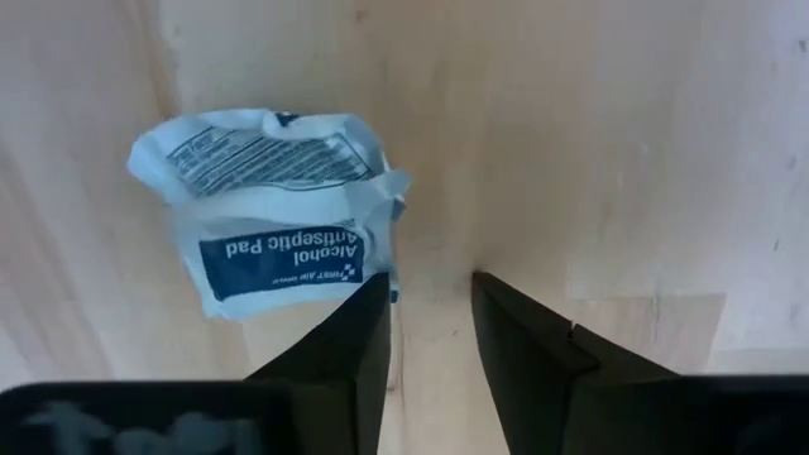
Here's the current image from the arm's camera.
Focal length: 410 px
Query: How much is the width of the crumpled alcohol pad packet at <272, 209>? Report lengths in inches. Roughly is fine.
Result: My estimate is 2 in.
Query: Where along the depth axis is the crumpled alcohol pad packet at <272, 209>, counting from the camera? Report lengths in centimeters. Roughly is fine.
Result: Its depth is about 9 cm.
